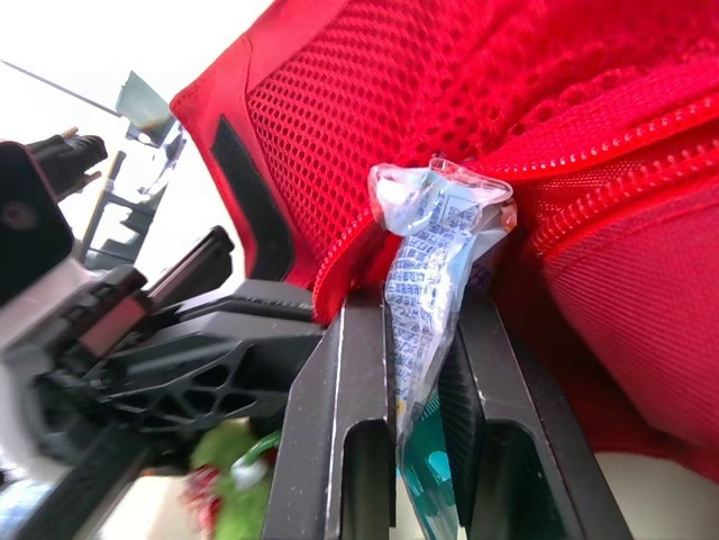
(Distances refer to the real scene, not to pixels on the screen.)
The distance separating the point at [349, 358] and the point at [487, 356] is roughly 20 millimetres.
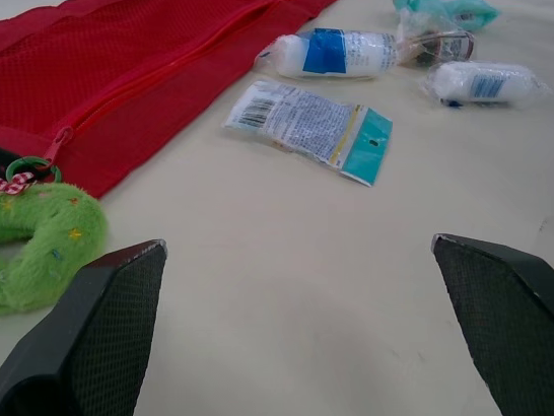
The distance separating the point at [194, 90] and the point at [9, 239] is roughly 149 millimetres.
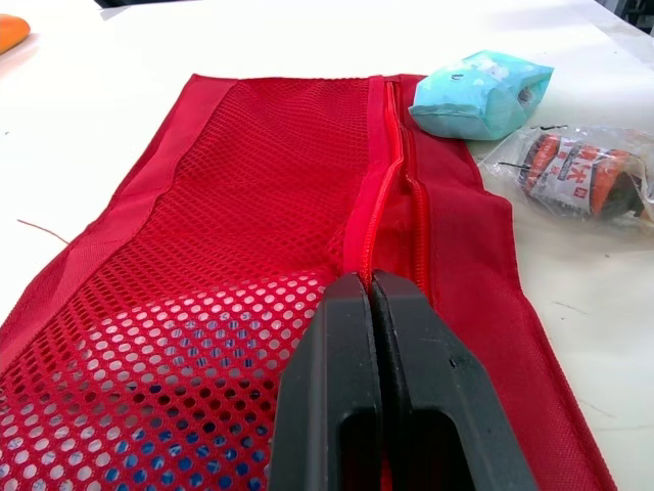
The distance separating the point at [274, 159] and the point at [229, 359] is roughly 115 millimetres.
